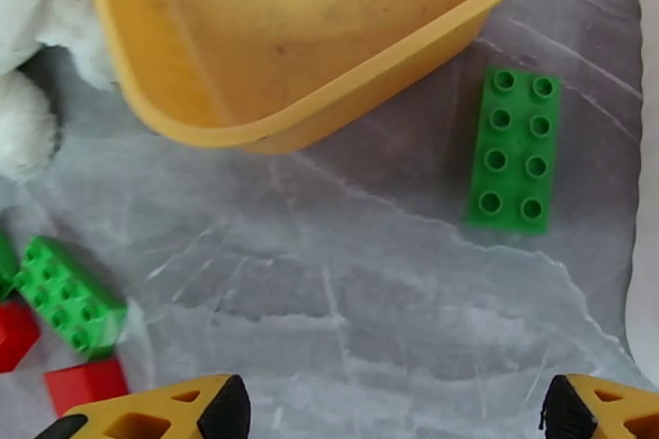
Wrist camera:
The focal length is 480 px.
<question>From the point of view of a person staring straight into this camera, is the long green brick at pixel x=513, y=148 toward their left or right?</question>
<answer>left</answer>
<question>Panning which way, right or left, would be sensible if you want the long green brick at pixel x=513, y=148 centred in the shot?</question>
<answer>right</answer>
